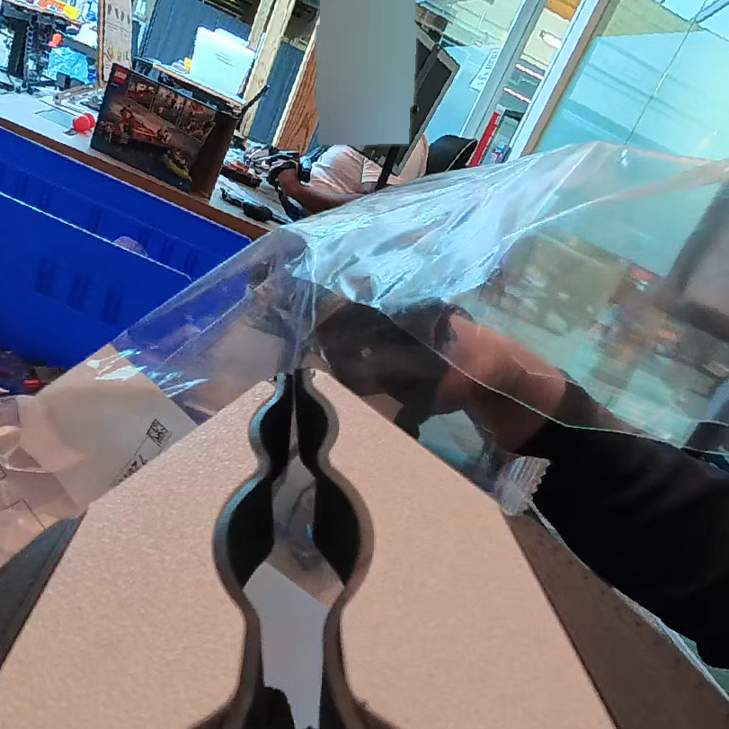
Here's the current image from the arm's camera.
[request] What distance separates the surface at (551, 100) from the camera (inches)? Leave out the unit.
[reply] 169.5
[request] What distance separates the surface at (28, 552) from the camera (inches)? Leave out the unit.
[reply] 3.3
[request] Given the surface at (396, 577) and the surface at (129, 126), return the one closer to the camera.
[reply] surface at (396, 577)
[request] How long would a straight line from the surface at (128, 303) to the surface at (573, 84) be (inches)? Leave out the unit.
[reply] 170.8
